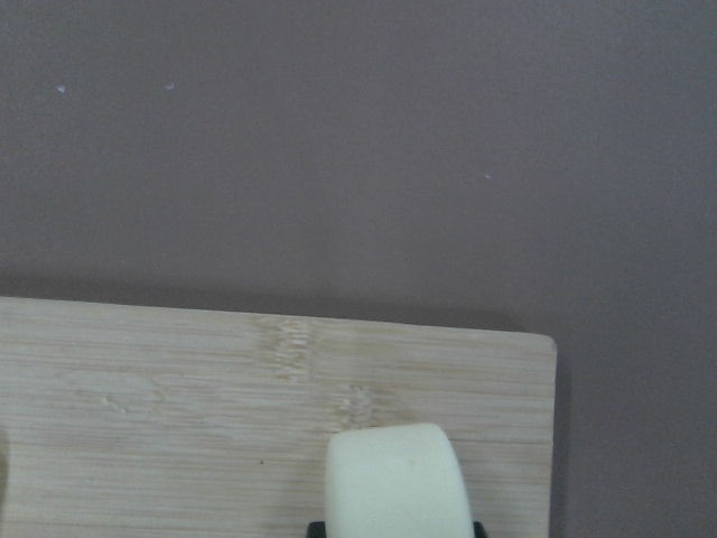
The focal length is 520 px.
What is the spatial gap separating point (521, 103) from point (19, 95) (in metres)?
0.174

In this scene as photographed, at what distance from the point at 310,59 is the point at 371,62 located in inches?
0.84

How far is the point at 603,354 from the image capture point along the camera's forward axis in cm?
18.5

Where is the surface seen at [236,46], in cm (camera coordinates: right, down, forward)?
(-4.3, -7.9, 18.2)

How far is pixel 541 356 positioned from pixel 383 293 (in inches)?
2.18

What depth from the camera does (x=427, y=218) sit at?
183 mm

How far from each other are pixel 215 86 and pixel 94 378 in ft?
0.340

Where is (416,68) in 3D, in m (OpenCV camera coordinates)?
(0.021, -0.072, 0.186)

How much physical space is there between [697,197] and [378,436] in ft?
0.492

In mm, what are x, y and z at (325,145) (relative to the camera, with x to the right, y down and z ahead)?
(-12, -44, 182)

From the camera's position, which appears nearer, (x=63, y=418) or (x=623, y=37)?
(x=63, y=418)

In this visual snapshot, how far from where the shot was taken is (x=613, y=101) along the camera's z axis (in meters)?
0.191

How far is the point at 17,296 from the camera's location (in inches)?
6.71

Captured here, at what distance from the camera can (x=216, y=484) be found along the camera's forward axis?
0.155m

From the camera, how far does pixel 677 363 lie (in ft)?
0.613

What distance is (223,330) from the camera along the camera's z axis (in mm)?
159

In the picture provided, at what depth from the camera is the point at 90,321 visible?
0.156 m

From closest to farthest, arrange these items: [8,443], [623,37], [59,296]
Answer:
[8,443], [59,296], [623,37]

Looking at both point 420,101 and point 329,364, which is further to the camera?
point 420,101

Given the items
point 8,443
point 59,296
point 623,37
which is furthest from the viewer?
point 623,37

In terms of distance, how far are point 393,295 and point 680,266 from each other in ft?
0.348

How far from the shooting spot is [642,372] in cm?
18.6

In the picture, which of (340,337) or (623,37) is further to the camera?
(623,37)
